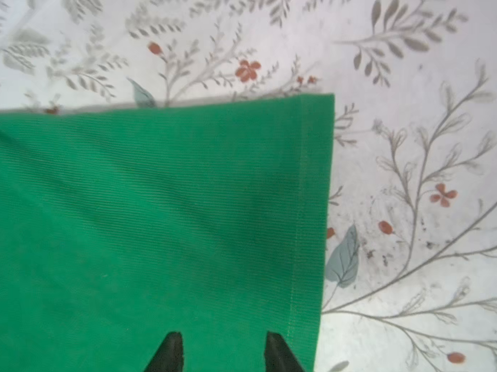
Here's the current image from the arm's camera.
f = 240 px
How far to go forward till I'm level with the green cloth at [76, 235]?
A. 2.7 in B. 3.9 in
A. 2.7 in
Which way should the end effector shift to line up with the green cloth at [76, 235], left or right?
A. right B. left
B. left
